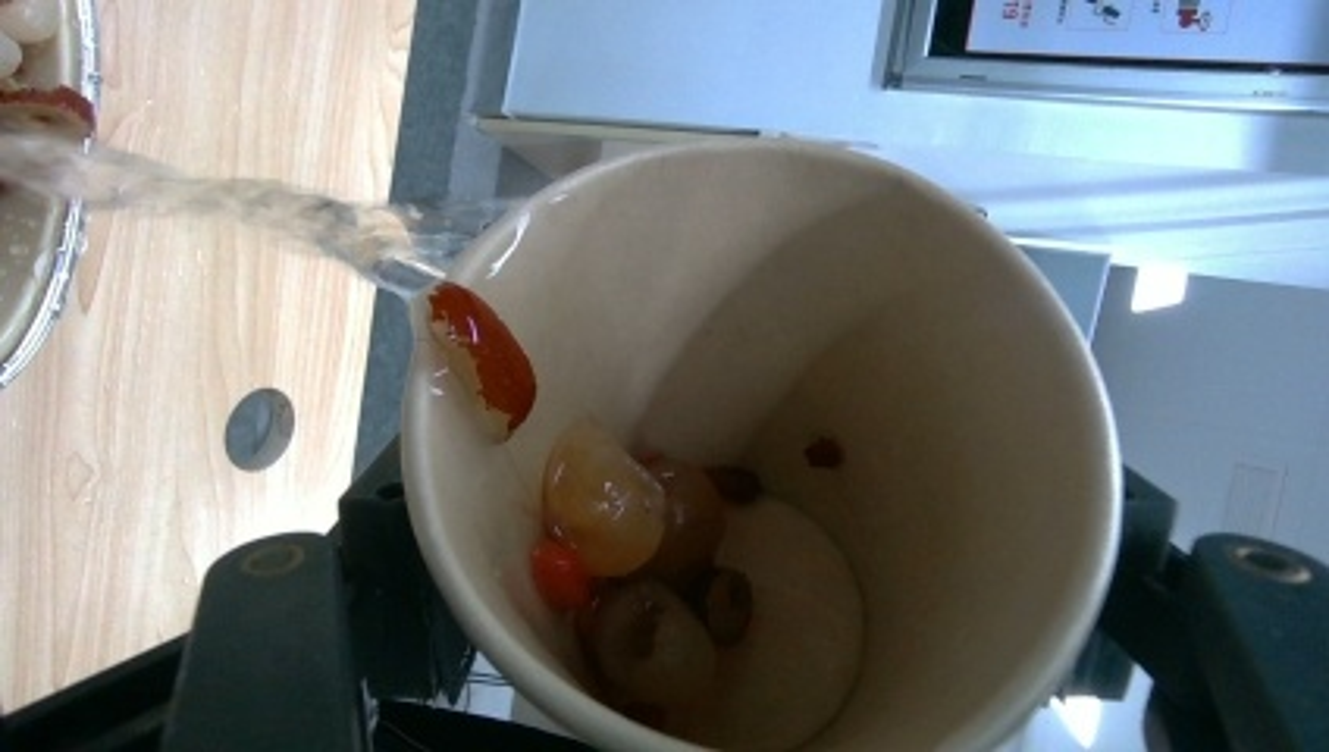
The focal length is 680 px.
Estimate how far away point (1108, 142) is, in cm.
125.9
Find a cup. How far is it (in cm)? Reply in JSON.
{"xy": [760, 299], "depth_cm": 11.1}
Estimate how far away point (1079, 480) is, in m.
0.070
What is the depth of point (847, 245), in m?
0.095
